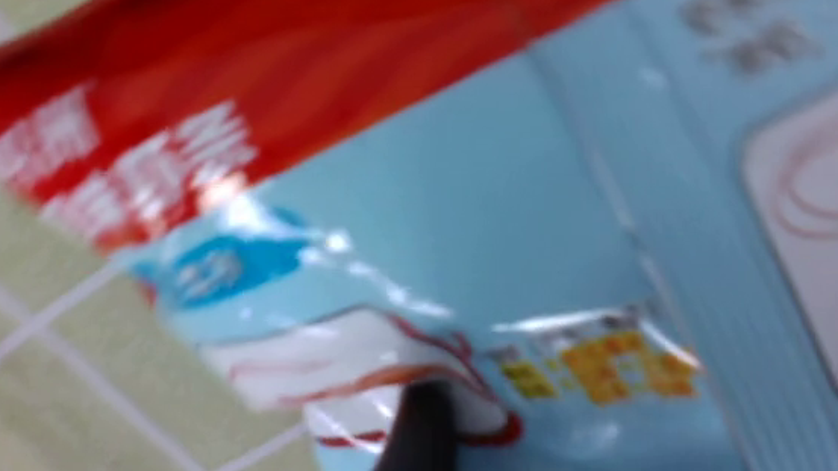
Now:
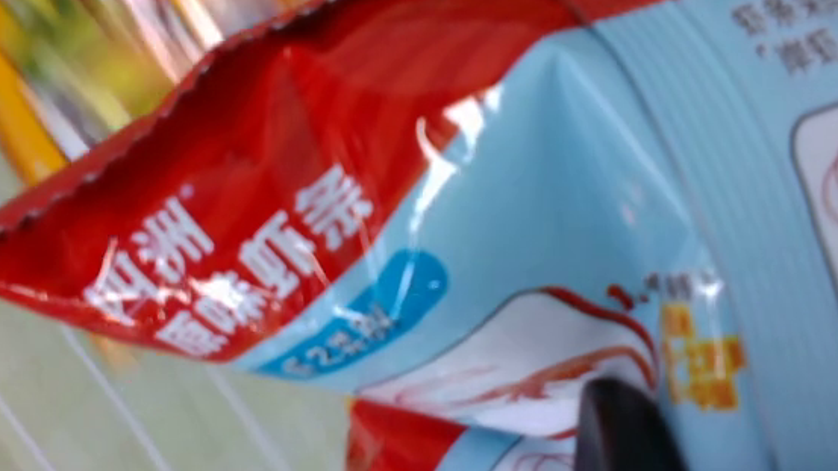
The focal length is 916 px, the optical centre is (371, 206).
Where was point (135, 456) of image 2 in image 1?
out of view
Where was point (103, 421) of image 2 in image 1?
out of view
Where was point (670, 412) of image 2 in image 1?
moved
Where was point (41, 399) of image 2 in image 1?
out of view
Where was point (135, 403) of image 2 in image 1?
out of view
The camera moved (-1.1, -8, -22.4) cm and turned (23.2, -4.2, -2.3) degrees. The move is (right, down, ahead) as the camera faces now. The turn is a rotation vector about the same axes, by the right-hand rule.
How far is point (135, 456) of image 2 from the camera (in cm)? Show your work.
Match in image 1: out of view, so can't triangulate
Estimated depth ≈ 38.4 cm
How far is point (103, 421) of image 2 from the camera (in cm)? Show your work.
Match in image 1: out of view, so can't triangulate
Estimated depth ≈ 38.5 cm
